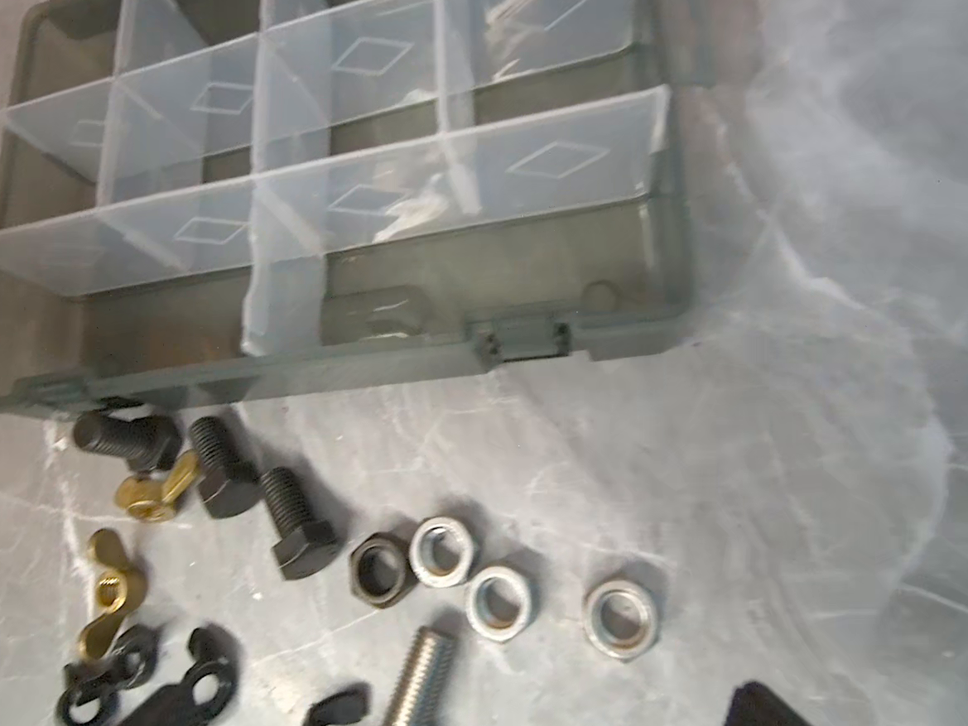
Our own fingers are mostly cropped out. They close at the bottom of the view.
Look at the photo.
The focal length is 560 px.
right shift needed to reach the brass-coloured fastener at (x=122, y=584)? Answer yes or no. no
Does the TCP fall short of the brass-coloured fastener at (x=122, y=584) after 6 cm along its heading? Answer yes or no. yes
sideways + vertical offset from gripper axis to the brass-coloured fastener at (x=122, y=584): left by 14.4 cm, down by 9.0 cm
